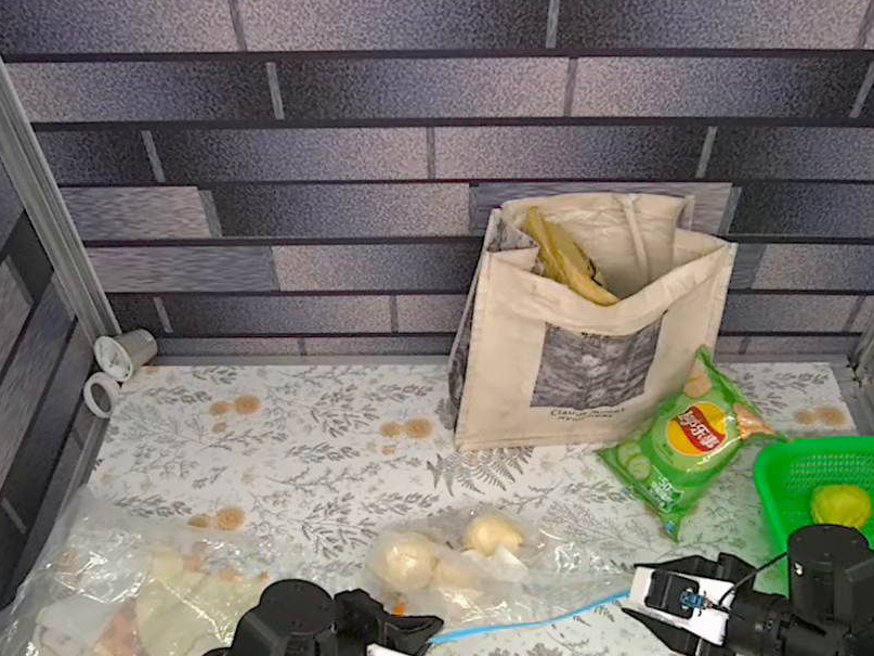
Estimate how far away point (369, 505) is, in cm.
106.7
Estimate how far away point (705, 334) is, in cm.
102.8
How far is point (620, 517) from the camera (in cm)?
105.2
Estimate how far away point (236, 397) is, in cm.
119.5
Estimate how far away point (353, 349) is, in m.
1.271
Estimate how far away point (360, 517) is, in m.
1.051
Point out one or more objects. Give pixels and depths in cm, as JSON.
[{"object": "yellow snack packet in tote", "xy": [561, 255], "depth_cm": 96.9}, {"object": "beige canvas tote bag", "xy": [574, 319], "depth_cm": 91.1}, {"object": "green chips bag", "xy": [667, 463], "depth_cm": 101.4}]
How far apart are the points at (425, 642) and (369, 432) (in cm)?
48.9
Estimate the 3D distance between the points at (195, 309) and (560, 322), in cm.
59.1
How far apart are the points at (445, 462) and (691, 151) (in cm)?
52.4
